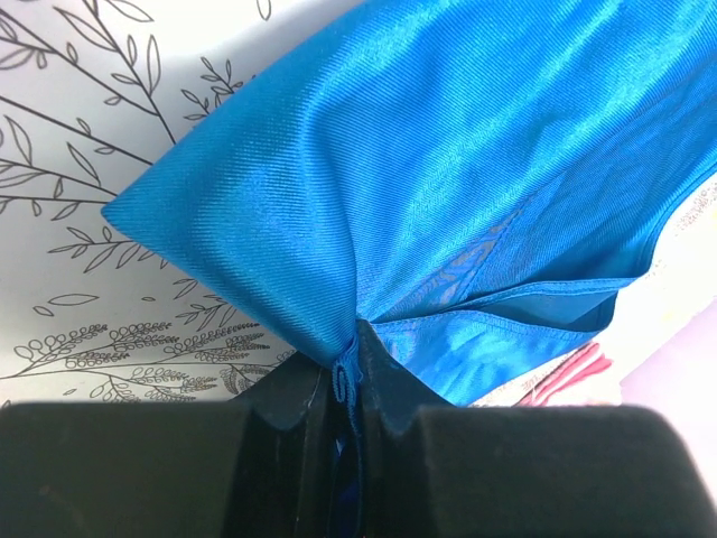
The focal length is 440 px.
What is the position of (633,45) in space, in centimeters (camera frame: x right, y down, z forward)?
(9.3, -7.5, 14.3)

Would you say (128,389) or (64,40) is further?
(128,389)

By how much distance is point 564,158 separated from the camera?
0.16 meters

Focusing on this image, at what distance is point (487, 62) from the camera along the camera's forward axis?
0.12m

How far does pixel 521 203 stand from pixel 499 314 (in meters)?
0.07

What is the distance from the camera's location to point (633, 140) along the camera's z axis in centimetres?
19.0

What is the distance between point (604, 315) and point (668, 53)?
16.9 centimetres

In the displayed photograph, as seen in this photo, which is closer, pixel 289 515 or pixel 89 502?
pixel 89 502

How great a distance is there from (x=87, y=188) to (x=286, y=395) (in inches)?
2.15

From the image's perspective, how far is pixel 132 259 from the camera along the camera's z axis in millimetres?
99

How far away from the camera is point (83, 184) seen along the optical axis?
0.08 meters

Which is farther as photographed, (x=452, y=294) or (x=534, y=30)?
(x=452, y=294)

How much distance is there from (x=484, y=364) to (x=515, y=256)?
70 millimetres

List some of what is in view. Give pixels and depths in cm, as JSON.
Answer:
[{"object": "napkin", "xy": [448, 168], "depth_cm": 13.6}]

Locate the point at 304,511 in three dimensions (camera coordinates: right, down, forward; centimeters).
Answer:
(-0.8, 3.9, 7.2)

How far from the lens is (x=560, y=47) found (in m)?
0.13

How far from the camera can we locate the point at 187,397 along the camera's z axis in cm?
14.3

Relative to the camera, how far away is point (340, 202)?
0.373ft
